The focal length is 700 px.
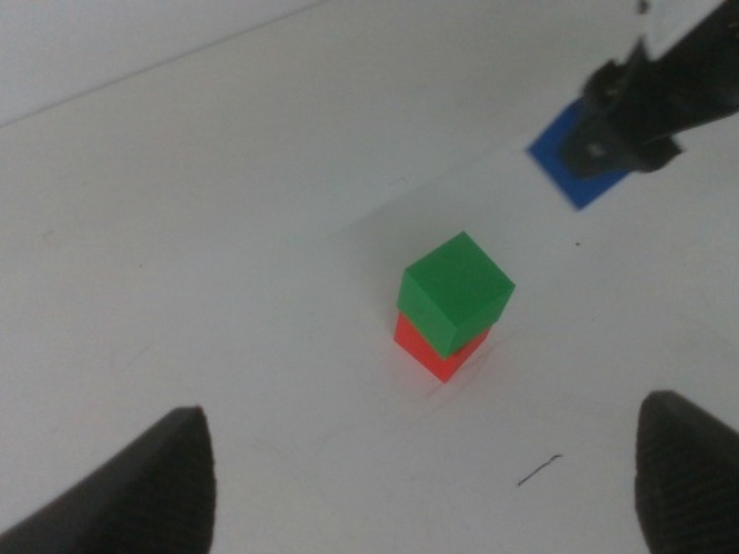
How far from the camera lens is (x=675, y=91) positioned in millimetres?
296

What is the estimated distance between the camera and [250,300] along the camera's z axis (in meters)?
0.527

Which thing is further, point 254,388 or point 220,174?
point 220,174

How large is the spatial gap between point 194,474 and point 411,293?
314 mm

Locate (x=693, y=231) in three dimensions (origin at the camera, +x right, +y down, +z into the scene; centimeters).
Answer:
(27.5, -3.9, 58.0)

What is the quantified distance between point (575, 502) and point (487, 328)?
128 mm

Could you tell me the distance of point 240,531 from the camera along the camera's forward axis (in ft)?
1.452

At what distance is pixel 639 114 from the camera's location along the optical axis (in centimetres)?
30.6

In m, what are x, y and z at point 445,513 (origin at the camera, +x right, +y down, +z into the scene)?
(0.049, 0.153, 0.450)

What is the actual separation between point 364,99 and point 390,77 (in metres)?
0.039

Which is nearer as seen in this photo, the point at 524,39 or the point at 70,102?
the point at 70,102

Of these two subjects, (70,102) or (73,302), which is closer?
(73,302)

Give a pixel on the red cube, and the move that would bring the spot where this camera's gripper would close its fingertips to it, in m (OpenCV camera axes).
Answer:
[424, 348], offset (0.027, 0.018, 0.354)

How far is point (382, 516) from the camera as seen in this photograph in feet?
1.472

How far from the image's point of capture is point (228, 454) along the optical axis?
0.467 m

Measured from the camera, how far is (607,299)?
21.32 inches

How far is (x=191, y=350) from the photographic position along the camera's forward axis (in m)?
0.505

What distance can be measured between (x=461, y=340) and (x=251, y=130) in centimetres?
29.9
